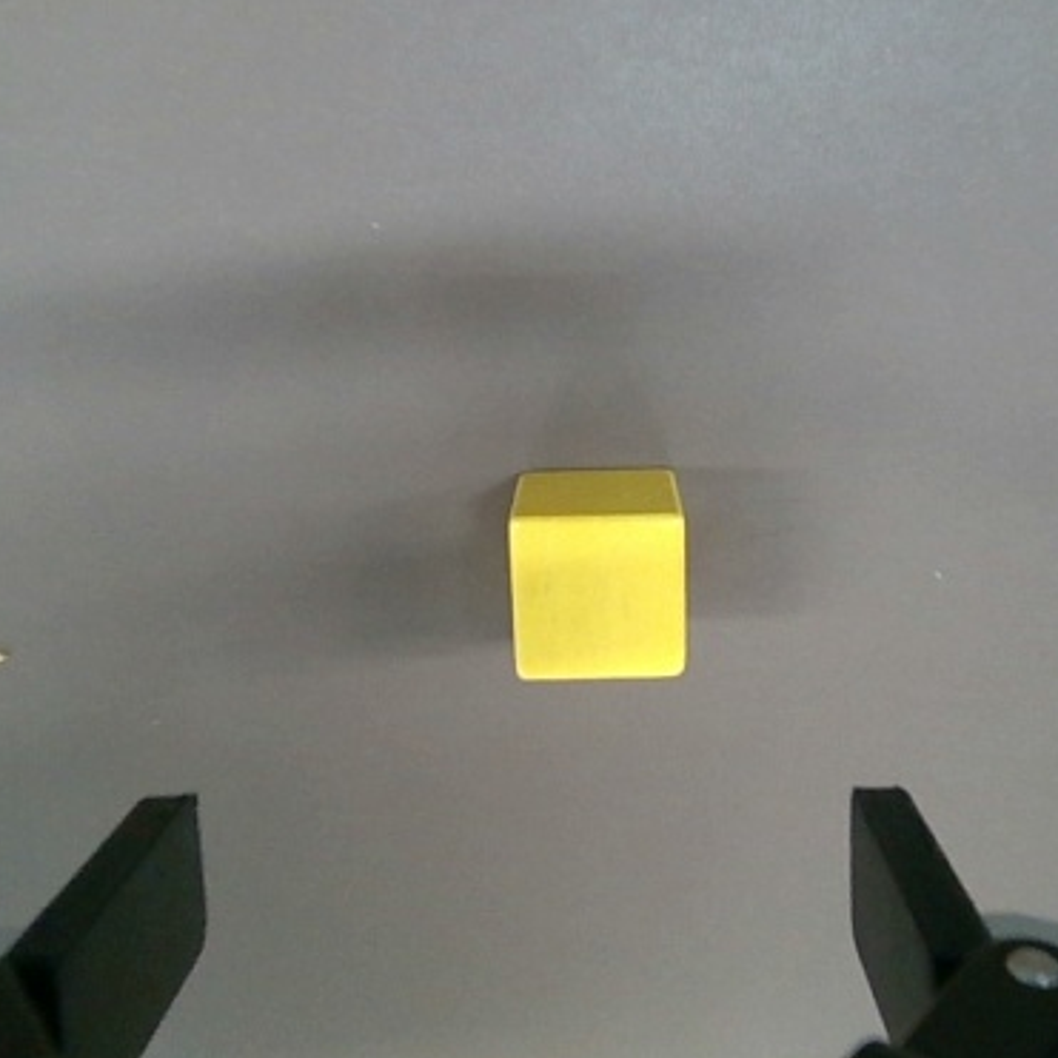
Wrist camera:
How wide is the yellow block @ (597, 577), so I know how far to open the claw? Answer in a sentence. In reality, the yellow block @ (597, 577) is 4.9 cm wide.
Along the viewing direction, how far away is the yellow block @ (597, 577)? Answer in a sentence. The distance from the camera to the yellow block @ (597, 577) is 30.5 cm.
